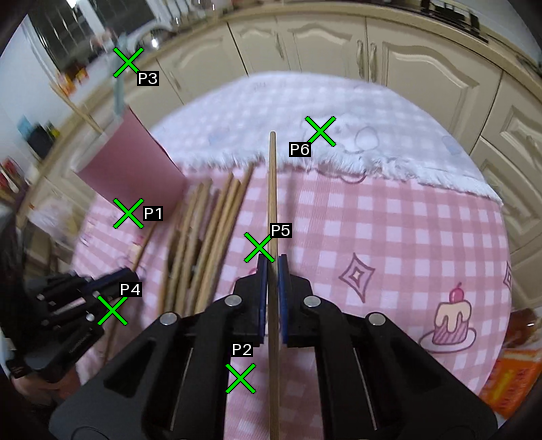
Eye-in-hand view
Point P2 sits 11.0 centimeters from the camera.
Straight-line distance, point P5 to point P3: 152.9 centimeters.
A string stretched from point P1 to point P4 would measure 11.3 centimeters.
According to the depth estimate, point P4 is 16.0 centimeters from the camera.
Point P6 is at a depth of 19.8 centimeters.
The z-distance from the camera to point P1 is 18.2 centimeters.
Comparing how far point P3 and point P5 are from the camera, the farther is point P3.
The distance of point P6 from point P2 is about 22.8 centimeters.
